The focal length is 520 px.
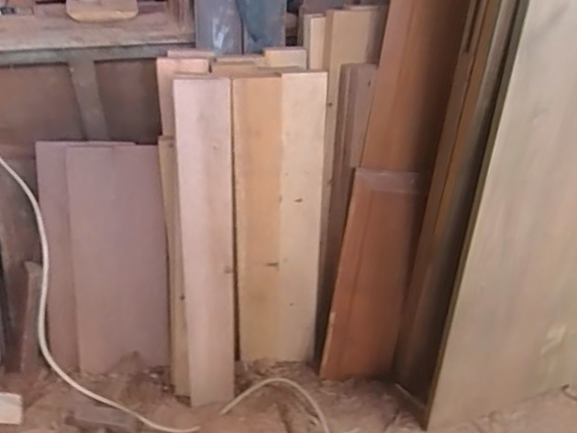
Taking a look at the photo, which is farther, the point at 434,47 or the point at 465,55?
the point at 434,47

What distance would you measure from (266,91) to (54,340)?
0.83 m

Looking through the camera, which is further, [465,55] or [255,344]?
[255,344]

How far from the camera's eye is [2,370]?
4.466 feet

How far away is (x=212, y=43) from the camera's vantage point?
1214mm

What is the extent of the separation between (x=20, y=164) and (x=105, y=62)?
33.8cm

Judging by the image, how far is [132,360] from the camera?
4.533 ft

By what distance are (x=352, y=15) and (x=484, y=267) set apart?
24.13 inches

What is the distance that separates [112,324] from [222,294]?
1.258 feet

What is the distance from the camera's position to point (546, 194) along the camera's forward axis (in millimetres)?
1055

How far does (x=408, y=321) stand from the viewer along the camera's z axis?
1.32 meters

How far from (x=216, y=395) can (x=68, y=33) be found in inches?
35.79

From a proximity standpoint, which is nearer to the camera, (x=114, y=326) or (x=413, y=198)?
(x=413, y=198)

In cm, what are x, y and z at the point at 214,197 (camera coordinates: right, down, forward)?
(-15.3, -3.9, 108.4)

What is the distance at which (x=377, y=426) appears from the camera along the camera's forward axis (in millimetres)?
1323

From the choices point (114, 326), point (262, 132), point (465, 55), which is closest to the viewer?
point (465, 55)

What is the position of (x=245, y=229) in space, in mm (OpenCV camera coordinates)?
(-101, 30, 1228)

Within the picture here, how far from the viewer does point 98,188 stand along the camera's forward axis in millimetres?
1289

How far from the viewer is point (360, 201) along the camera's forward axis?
1209 millimetres

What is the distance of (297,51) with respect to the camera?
1178 mm

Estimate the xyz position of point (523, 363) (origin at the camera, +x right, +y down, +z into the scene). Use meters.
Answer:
(0.566, 0.354, 1.265)

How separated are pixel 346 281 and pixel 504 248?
381 millimetres

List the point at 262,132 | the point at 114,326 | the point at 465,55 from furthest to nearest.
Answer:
1. the point at 114,326
2. the point at 262,132
3. the point at 465,55
